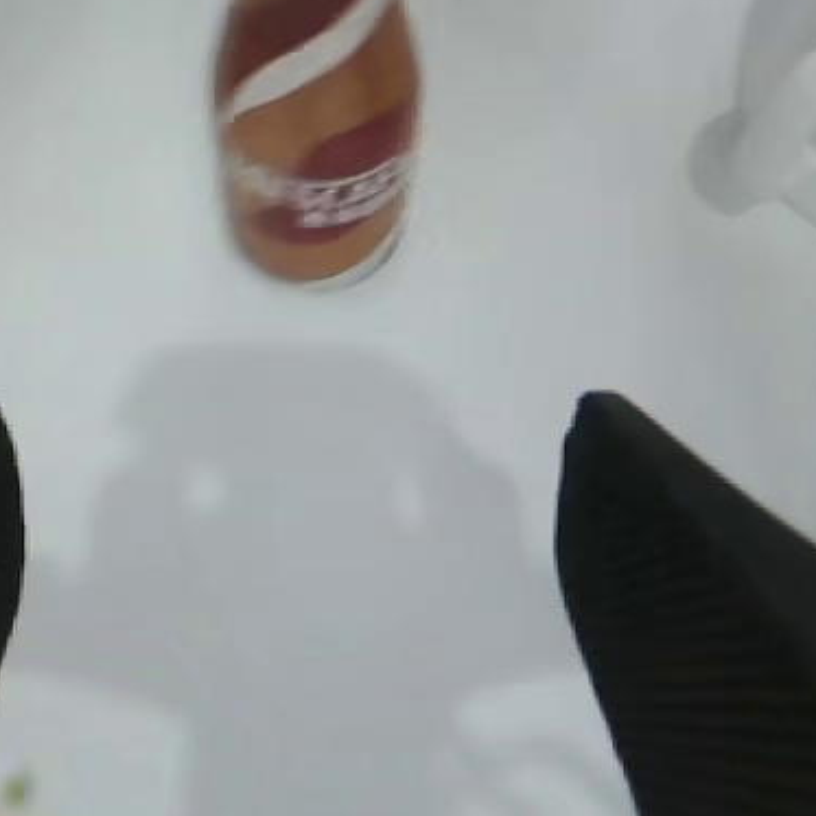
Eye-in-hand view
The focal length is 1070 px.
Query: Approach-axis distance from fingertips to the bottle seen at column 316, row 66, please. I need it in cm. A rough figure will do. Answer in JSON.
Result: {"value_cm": 13}
